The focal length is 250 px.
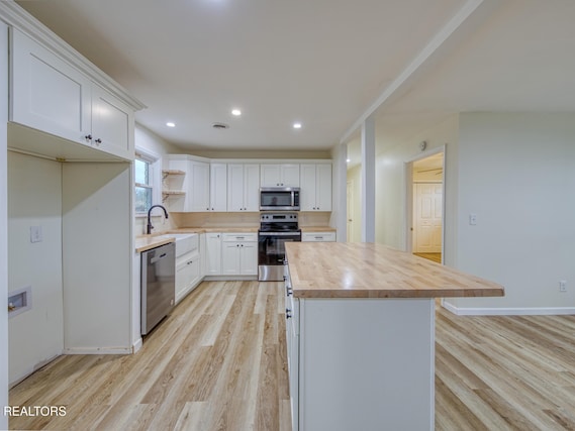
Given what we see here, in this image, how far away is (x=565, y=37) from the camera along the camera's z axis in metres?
1.55

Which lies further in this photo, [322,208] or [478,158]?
[322,208]

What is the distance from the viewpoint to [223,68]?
205cm

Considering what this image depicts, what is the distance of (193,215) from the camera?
4.92m

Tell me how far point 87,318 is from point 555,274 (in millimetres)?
4869

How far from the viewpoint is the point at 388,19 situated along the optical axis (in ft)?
4.82

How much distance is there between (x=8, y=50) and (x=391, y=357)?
7.30ft

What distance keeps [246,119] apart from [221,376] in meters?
2.74

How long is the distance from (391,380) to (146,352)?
2.08m

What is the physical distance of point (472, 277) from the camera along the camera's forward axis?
1.22 m

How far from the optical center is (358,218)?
674cm

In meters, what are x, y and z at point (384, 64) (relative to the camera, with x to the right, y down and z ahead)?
(0.76, -1.17, 1.93)

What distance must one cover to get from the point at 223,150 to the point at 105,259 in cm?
321

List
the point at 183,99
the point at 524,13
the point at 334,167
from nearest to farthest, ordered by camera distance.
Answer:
the point at 524,13, the point at 183,99, the point at 334,167

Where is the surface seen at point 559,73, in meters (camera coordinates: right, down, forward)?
(2.21, -1.15, 1.96)

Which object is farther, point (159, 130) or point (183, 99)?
point (159, 130)

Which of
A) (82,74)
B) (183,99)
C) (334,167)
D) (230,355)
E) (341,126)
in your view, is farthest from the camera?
(334,167)

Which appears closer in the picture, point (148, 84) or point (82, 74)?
point (82, 74)

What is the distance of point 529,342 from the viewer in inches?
89.1

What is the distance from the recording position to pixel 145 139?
3622mm

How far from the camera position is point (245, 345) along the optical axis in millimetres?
2329

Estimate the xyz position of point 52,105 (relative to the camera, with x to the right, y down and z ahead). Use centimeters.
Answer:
(-127, -59, 143)

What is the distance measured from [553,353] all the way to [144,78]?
4.25m
